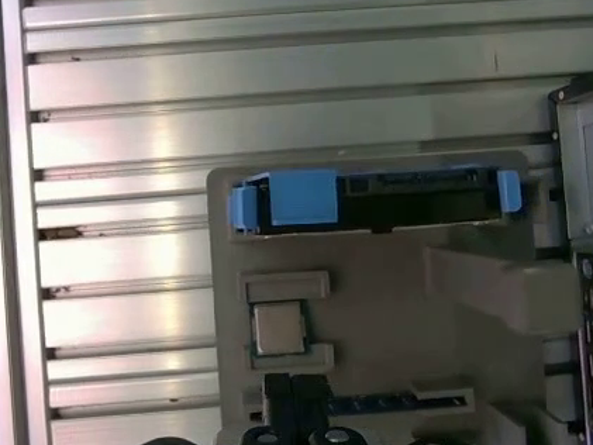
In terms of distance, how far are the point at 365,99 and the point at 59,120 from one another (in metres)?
0.210

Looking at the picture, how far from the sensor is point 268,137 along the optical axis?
1.244 ft

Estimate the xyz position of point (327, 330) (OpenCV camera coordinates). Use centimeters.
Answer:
(2.0, 7.0, 37.6)

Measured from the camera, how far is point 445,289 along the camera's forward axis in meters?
0.358

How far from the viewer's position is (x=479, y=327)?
0.388 m

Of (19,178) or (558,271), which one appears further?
(19,178)

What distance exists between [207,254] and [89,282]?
82mm

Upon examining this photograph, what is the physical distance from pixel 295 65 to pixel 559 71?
0.186 meters

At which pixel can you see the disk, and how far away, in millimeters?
(295, 202), 220 millimeters

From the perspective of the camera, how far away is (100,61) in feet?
1.204

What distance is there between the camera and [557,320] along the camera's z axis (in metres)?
0.246

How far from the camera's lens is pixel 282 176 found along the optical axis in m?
0.220

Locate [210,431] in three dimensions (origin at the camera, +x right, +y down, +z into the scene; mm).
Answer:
(-58, 140, 379)

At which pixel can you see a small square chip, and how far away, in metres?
(279,330), 0.364 metres

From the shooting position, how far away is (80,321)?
0.370m

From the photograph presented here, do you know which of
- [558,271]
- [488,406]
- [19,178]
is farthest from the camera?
[488,406]

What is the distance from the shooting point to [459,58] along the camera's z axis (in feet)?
1.280

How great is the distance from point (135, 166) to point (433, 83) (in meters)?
0.213

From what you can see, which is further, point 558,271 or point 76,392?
point 76,392
